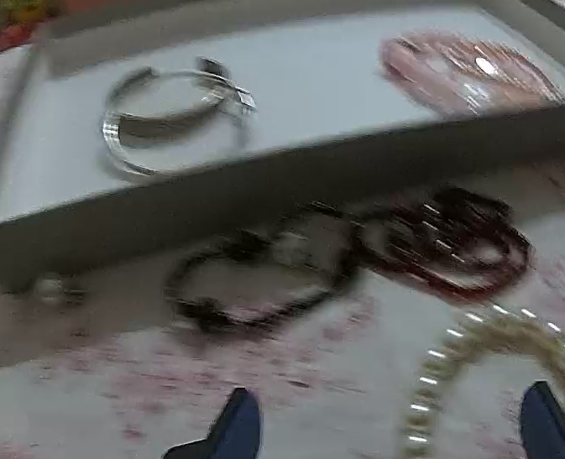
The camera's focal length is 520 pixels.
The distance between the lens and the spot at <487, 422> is 13.3 cm.
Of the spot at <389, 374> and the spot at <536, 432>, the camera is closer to the spot at <536, 432>.
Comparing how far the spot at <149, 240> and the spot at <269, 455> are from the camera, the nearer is the spot at <269, 455>.
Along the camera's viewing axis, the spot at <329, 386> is 14.8 cm out.
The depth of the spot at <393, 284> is 17.3 cm.
